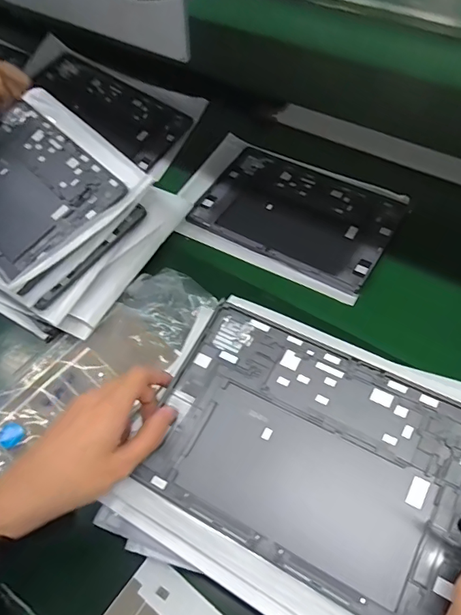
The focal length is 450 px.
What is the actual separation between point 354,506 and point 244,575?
95 millimetres

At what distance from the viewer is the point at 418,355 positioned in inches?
19.67

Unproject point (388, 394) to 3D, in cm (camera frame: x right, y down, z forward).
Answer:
(12.6, 7.0, 35.8)

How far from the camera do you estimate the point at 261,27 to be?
1.06 metres

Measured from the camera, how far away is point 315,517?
0.33m

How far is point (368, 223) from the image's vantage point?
59.9 centimetres

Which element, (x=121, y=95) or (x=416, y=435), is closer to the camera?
(x=416, y=435)

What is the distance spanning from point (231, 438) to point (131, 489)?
0.09m

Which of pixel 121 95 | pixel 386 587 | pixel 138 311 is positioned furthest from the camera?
pixel 121 95

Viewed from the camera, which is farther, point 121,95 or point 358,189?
point 121,95

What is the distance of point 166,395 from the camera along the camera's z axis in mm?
376

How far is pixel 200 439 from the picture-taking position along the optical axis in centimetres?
36.0

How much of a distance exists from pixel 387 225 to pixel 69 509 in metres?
0.49

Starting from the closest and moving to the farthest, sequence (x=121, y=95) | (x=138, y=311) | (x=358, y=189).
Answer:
(x=138, y=311) → (x=358, y=189) → (x=121, y=95)

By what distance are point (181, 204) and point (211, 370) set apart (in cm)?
26.0

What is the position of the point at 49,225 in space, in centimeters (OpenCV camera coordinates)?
(-20.7, -9.3, 52.6)

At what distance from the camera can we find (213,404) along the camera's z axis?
37.1cm

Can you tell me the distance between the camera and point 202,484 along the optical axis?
1.132ft

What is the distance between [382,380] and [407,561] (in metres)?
0.13

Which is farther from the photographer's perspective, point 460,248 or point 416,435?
point 460,248

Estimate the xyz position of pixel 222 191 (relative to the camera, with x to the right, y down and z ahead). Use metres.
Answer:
(-0.011, -0.161, 0.644)

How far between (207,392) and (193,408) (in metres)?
0.02

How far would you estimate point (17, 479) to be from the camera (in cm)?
31.6
